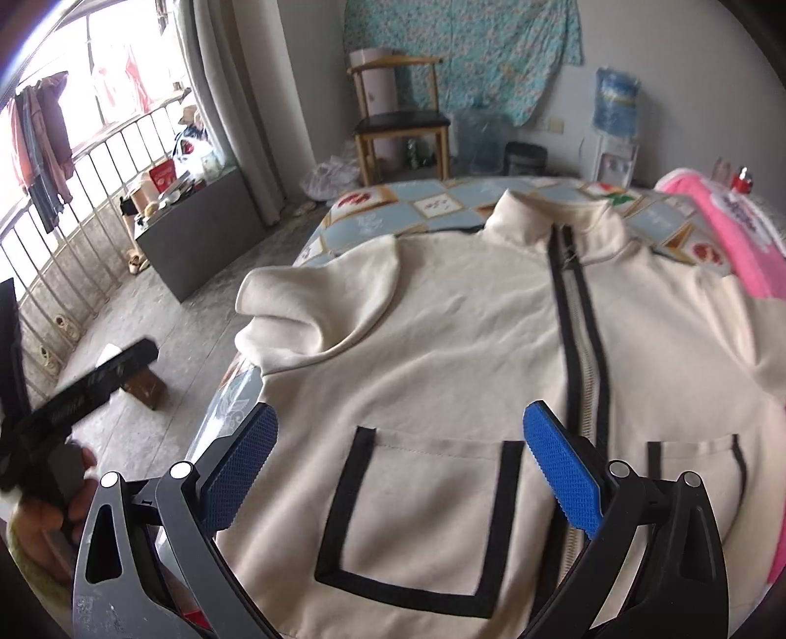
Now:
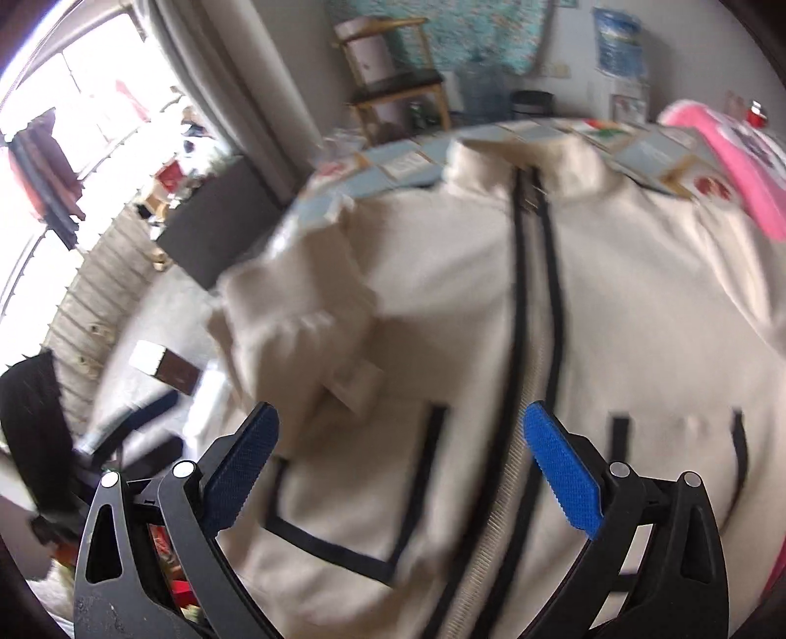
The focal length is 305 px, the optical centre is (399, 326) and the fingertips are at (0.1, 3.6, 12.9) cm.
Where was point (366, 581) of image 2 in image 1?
[459, 619]
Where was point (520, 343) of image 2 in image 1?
[572, 385]
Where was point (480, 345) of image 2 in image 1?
[537, 386]
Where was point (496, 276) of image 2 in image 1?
[543, 323]
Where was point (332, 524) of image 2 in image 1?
[407, 567]
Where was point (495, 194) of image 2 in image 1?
[534, 246]
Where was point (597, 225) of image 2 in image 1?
[620, 283]
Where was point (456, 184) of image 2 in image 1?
[497, 232]
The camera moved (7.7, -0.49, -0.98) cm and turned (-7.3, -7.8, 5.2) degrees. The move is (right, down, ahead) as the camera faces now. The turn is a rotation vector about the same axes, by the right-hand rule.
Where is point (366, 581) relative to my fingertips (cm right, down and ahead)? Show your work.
Same point in image 1: (459, 619)
Lens distortion: too large to triangulate
Estimated depth ≈ 12.7 cm
Right of the camera ≈ -1.9 cm
Down from the camera ≈ 14.6 cm
Offset = (right, down, depth) - fingertips = (-1.9, 14.6, 12.7) - (0.1, 3.6, 12.9) = (-2.0, 11.0, -0.2) cm
Between the fingers? no
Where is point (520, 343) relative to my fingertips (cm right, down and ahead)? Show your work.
Same point in image 1: (572, 385)
Lens distortion: too large to triangulate
Estimated depth ≈ 19.1 cm
Right of the camera ≈ 8.0 cm
Down from the camera ≈ 1.2 cm
Offset = (right, down, depth) - fingertips = (8.0, 1.2, 19.1) - (0.1, 3.6, 12.9) = (7.9, -2.4, 6.2) cm
Between the fingers? no
